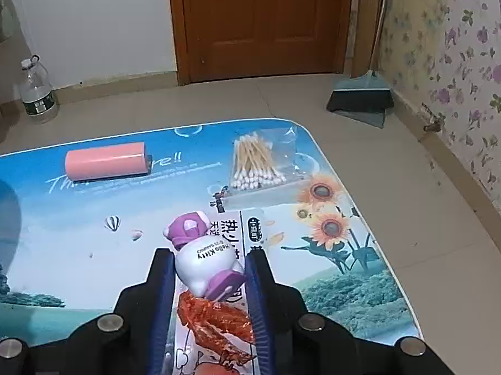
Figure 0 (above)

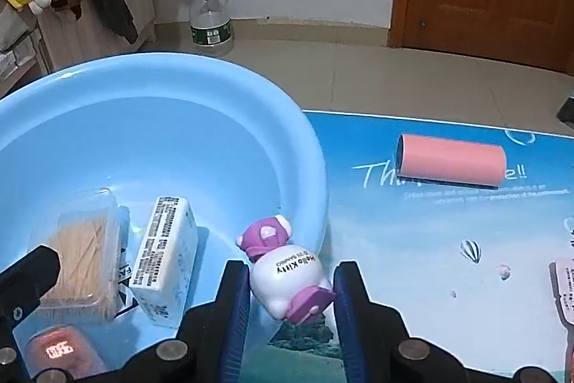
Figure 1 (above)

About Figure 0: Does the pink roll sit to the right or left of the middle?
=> left
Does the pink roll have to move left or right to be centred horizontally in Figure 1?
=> left
